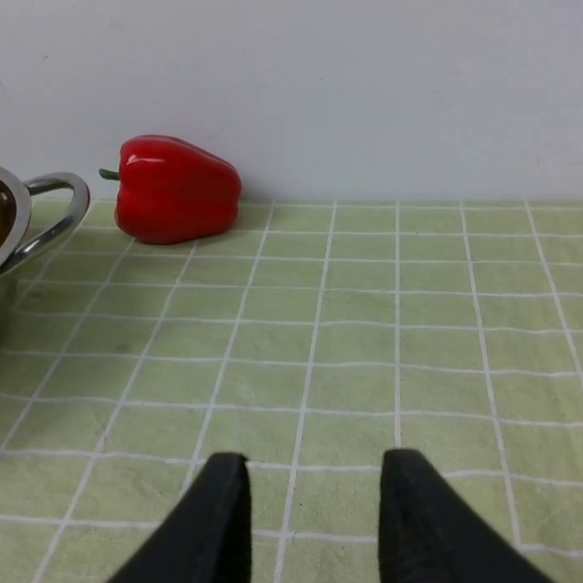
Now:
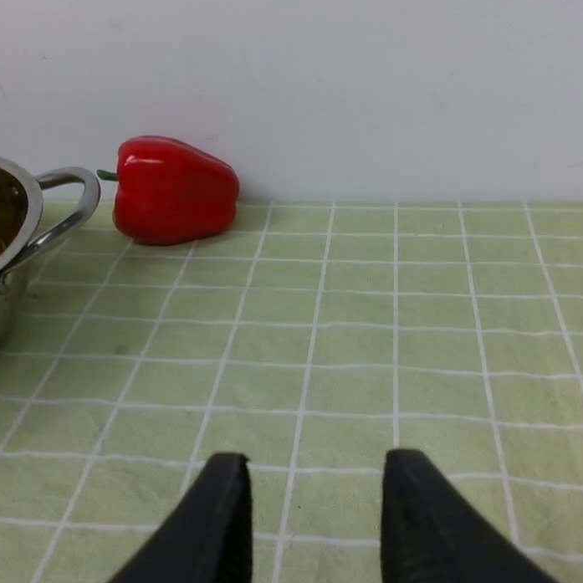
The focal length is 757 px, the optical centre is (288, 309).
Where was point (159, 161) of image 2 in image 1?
[161, 160]
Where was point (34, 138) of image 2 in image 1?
[36, 137]
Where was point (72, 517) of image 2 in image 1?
[75, 514]
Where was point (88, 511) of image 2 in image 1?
[90, 508]
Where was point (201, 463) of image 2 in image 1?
[202, 461]
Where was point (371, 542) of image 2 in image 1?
[372, 539]
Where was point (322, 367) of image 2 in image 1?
[324, 365]
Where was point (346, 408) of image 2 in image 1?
[348, 406]
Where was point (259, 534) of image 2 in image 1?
[261, 531]
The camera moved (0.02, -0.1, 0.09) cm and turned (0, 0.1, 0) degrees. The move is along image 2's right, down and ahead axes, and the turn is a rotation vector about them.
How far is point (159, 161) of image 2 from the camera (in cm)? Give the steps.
Same point in image 1: (161, 160)
Lens distortion: small
Corrected for the turn = (161, 160) rotated by (0, -0.1, 0) degrees = (160, 160)
Shift in x = 160 - 159 = 1 px, too small to triangulate
Depth by eye ~ 50.8 cm
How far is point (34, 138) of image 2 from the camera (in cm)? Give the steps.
Same point in image 1: (36, 137)
Lens distortion: small
Corrected for the turn = (36, 137) rotated by (0, -0.1, 0) degrees = (35, 137)
Shift in x = 35 - 34 = 1 px, too small to triangulate
Depth by eye ~ 58.8 cm
